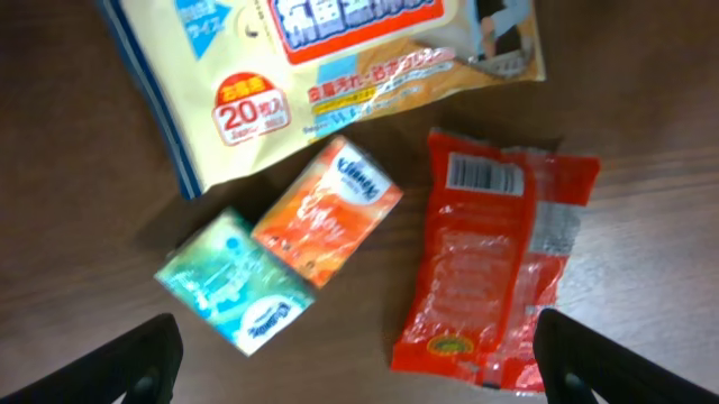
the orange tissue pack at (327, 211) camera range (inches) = 8.1
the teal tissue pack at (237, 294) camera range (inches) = 8.1
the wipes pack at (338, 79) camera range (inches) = 7.6
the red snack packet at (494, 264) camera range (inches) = 8.5
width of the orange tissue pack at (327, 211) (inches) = 2.0
